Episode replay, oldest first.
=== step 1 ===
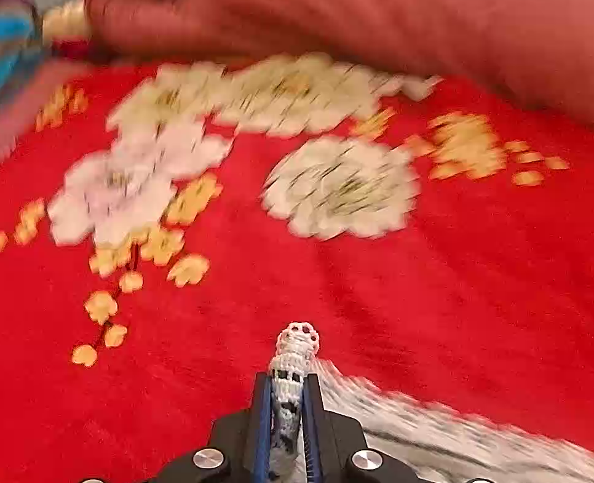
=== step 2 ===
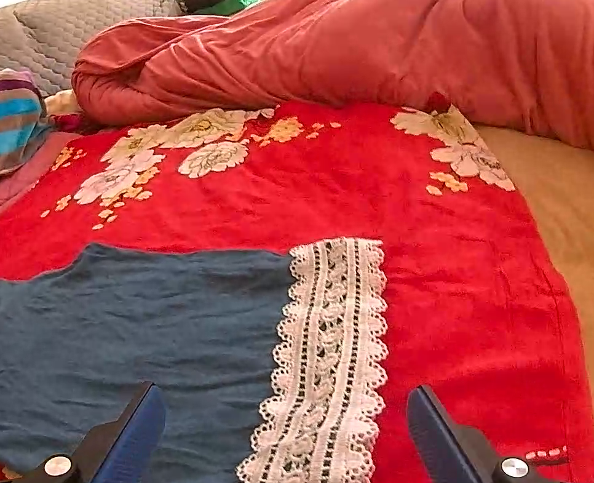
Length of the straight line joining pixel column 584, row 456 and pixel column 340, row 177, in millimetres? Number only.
370

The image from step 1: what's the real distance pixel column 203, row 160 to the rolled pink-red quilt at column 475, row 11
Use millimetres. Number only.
308

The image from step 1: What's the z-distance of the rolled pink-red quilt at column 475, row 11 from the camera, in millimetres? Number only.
302

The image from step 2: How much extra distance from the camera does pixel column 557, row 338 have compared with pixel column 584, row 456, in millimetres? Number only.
66

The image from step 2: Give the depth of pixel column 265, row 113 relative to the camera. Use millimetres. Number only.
671

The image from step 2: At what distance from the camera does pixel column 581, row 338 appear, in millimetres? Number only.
201

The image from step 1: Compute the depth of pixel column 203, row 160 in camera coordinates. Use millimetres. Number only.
290

